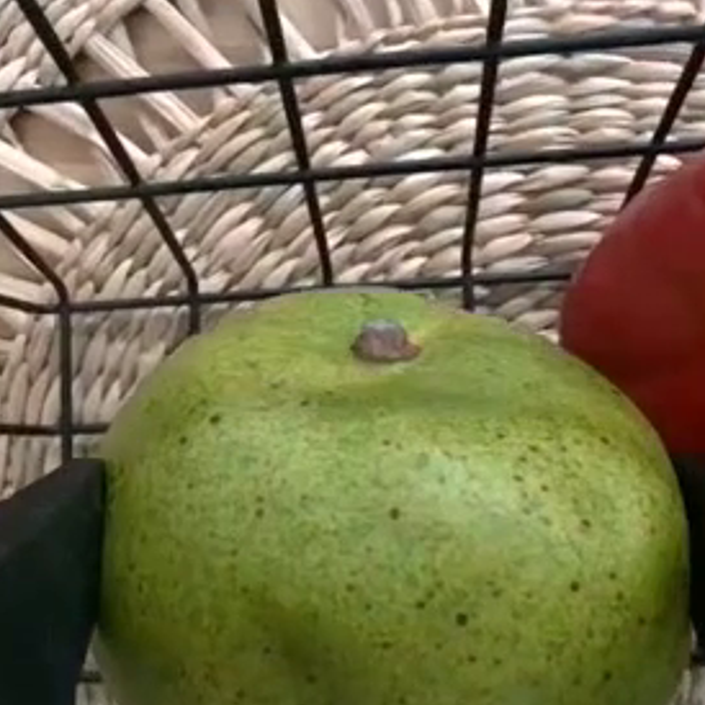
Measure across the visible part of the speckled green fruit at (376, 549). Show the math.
Real size ≈ 6.4 cm
Edges: (104, 549), (688, 549)
Size in the image = 688 - 104 = 584 px
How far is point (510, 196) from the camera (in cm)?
17.9
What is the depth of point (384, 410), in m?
0.088
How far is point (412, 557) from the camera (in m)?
0.080
